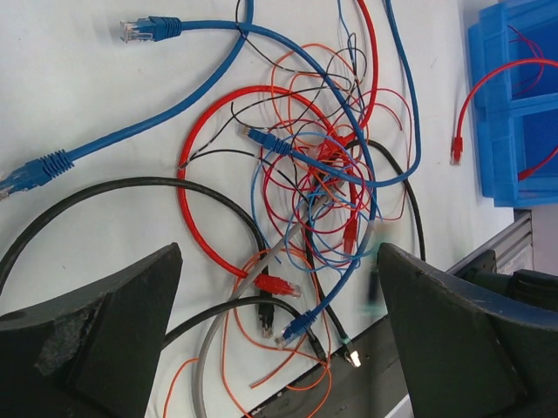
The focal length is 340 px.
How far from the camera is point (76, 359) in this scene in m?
0.075

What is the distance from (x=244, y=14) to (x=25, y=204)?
0.222 metres

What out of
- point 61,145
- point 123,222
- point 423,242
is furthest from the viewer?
point 423,242

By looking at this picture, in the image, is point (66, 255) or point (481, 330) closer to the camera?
point (481, 330)

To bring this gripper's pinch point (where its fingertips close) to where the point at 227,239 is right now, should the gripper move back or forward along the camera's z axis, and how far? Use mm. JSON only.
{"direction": "forward", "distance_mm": 135}

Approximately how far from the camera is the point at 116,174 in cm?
23.1

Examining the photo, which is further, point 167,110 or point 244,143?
point 244,143

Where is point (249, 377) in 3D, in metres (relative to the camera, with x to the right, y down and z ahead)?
(-0.029, 0.149, 0.303)

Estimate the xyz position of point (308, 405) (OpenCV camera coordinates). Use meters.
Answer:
(0.027, 0.198, 0.345)

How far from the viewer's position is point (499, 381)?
0.220 feet

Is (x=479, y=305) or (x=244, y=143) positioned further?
(x=244, y=143)

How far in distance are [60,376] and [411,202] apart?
0.440m

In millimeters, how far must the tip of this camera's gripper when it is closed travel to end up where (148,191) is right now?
138

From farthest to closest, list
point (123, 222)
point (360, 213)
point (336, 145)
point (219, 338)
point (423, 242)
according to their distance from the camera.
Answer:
1. point (423, 242)
2. point (360, 213)
3. point (336, 145)
4. point (219, 338)
5. point (123, 222)

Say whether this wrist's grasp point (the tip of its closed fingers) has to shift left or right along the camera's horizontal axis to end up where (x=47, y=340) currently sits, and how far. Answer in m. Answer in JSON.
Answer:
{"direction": "left", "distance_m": 0.044}

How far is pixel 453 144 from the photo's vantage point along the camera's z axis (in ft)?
1.691

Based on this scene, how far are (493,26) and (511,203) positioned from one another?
0.879 ft

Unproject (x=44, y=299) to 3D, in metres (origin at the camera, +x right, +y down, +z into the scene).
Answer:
(-0.147, 0.054, 0.208)

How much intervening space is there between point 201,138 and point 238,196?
56mm

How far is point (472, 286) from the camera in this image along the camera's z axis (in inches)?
3.75

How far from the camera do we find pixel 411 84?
0.434m

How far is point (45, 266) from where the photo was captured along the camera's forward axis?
0.208 m

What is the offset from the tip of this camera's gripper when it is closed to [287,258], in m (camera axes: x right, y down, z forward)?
(0.007, 0.027, 0.176)

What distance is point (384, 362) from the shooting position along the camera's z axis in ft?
1.378

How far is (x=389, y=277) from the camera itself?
13.5cm

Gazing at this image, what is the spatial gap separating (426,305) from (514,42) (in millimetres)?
761

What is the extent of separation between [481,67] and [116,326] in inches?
24.16
